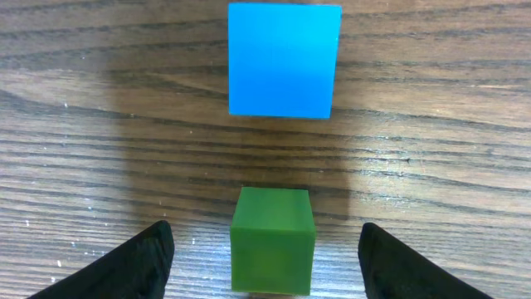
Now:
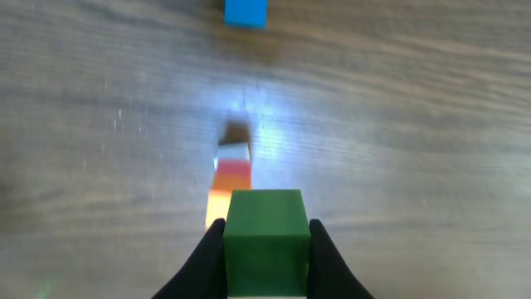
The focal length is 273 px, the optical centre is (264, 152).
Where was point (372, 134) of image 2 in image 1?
out of view
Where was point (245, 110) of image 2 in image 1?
hidden
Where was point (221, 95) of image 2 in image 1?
hidden
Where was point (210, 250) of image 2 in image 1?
on the gripper
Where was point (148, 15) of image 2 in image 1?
[87, 100]
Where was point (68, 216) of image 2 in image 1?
out of view
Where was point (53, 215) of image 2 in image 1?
out of view
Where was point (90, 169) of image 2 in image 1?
out of view
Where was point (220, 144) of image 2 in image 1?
out of view
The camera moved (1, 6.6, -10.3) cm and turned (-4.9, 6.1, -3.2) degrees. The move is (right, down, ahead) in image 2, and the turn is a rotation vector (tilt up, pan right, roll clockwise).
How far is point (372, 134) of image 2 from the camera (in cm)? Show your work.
In image 1: out of view, so can't triangulate
Estimated depth ≈ 23.3 cm
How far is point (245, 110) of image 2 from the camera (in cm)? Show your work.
In image 1: hidden, so can't triangulate
Estimated depth ≈ 22.0 cm
